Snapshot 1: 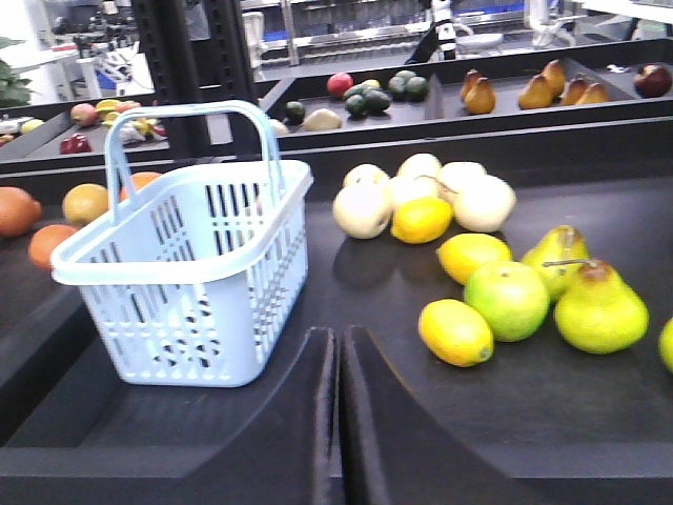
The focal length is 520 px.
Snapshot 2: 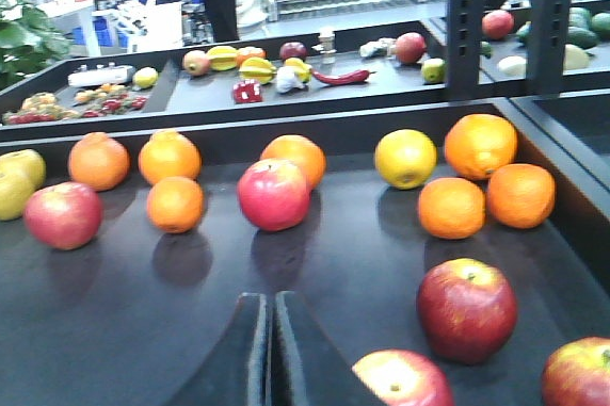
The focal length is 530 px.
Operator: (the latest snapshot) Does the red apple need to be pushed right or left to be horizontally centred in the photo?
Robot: left
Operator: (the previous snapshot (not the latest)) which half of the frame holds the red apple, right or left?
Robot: left
